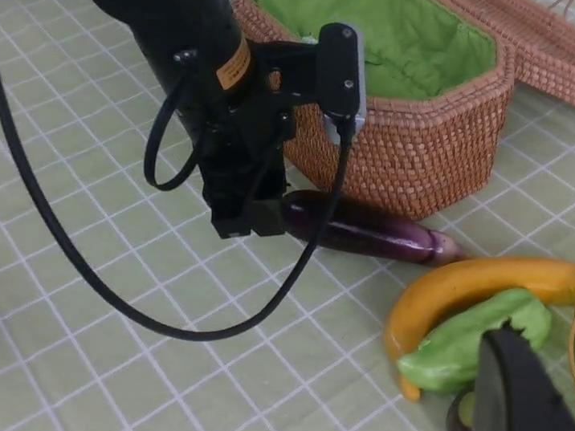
Question: Let me know the depth of the spot at pixel (132,201). Roughly is fine. Answer in a sentence.
Answer: The range from the camera to the spot at pixel (132,201) is 0.67m.

Question: Is the distance from the camera to the spot at pixel (345,217) smaller than the distance from the camera to the spot at pixel (429,36)?
Answer: yes

Question: Is the spot at pixel (267,376) or is the spot at pixel (532,205) the farther one from the camera? Answer in a sentence.
Answer: Of the spot at pixel (267,376) and the spot at pixel (532,205), the one with the larger depth is the spot at pixel (532,205).

